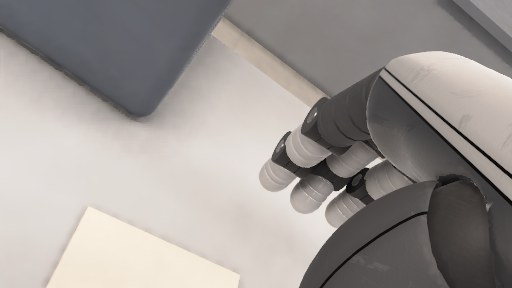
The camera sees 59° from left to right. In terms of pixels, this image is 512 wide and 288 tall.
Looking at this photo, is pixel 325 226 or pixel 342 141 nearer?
pixel 342 141

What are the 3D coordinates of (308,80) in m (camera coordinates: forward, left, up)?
(2.153, -0.248, 0.299)

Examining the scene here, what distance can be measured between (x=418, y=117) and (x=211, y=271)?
0.251 metres

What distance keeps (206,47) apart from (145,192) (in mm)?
185

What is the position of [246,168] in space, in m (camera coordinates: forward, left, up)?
(0.415, 0.009, -0.022)

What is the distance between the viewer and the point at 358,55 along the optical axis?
198.5cm

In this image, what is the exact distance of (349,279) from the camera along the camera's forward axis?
0.343 feet

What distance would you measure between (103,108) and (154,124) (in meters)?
0.043

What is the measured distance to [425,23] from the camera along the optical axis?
180.1 cm

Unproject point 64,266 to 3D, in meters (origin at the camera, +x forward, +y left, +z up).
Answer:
(0.289, 0.121, -0.078)

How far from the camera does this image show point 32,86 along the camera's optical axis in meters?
0.343

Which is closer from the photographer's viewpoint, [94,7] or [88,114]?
[94,7]

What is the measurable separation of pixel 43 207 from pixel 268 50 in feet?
6.151

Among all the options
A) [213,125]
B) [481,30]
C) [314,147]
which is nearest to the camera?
[314,147]

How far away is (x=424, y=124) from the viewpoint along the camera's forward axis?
122 mm

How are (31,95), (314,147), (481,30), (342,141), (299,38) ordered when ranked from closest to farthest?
(342,141)
(314,147)
(31,95)
(481,30)
(299,38)

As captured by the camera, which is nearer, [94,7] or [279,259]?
[94,7]

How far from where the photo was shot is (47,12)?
31.8 centimetres

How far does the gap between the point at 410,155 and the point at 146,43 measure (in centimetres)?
22.7

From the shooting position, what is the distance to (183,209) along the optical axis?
0.359 m

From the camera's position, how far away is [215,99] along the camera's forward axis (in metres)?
0.438

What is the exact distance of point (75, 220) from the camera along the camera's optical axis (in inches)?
12.20

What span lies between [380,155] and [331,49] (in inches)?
71.81
